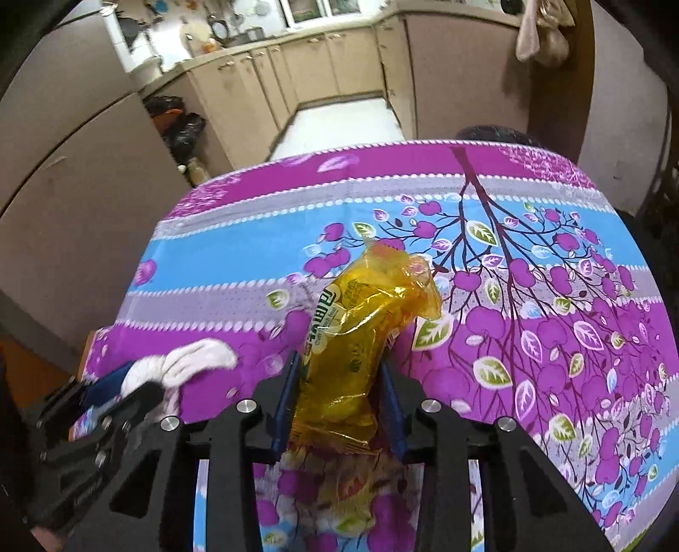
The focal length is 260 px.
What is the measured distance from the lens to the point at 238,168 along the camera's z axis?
3.559 ft

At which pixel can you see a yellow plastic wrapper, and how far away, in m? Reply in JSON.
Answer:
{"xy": [365, 314], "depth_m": 0.116}

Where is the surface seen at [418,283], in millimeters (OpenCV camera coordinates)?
(41, -3, 128)

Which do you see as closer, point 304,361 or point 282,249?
point 304,361

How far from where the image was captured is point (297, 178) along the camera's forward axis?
0.918ft

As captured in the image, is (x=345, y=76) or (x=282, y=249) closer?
(x=282, y=249)

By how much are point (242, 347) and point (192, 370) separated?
1.63 inches

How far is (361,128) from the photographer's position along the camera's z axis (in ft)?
4.84

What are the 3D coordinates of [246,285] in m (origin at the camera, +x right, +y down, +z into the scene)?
(-0.075, -0.004, 0.205)

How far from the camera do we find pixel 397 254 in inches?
5.57

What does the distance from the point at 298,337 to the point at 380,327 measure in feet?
0.24

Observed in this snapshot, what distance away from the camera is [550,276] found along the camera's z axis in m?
0.15

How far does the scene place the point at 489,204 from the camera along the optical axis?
0.658ft

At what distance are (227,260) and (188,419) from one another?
0.14 metres

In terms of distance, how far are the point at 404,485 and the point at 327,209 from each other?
0.738 ft

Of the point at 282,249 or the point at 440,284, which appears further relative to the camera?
the point at 282,249

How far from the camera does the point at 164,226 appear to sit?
0.991 ft

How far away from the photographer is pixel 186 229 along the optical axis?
28.0cm
